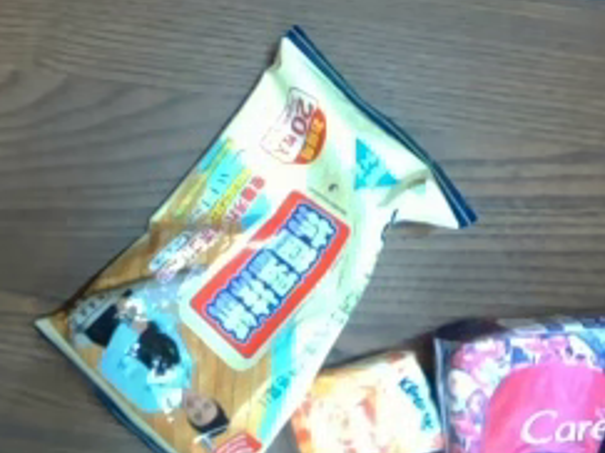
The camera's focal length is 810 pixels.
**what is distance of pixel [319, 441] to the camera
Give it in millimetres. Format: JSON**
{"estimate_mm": 429}

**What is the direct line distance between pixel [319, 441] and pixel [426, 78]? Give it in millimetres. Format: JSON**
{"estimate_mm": 210}

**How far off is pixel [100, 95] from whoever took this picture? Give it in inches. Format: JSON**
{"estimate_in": 17.3}

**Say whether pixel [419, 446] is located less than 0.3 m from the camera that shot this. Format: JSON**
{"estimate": false}

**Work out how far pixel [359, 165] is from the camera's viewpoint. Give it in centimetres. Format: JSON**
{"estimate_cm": 41.9}

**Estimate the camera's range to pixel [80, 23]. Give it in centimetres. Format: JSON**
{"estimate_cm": 43.9}

